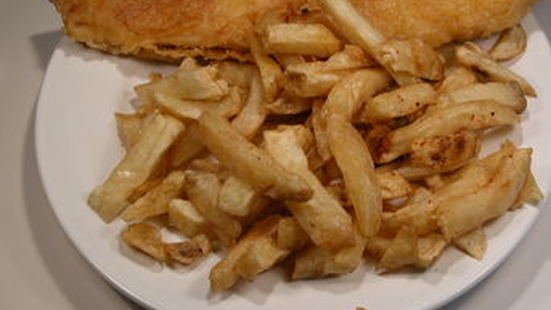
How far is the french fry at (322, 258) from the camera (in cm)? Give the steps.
Edge pixels: (291, 266), (363, 253)
Actual span ≈ 3.4 cm
Apparent span = sqrt((363 - 291)^2 + (266 - 253)^2) = 73 px
Focal length ≈ 930 px
Depth = focal length * actual span / apparent span = 930 * 3.4 / 73 = 43.3 cm
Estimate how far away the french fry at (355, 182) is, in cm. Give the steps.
Edge pixels: (332, 114), (375, 235)
Actual span ≈ 5.9 cm
Apparent span = sqrt((375 - 332)^2 + (235 - 114)^2) = 128 px
Depth = focal length * actual span / apparent span = 930 * 5.9 / 128 = 42.9 cm
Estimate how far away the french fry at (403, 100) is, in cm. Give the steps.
Edge pixels: (359, 115), (437, 93)
Actual span ≈ 4.0 cm
Apparent span = sqrt((437 - 359)^2 + (115 - 93)^2) = 81 px
Depth = focal length * actual span / apparent span = 930 * 4.0 / 81 = 45.9 cm
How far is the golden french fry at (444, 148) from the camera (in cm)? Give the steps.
Edge pixels: (409, 159), (480, 143)
Actual span ≈ 3.6 cm
Apparent span = sqrt((480 - 409)^2 + (159 - 143)^2) = 73 px
Depth = focal length * actual span / apparent span = 930 * 3.6 / 73 = 45.9 cm
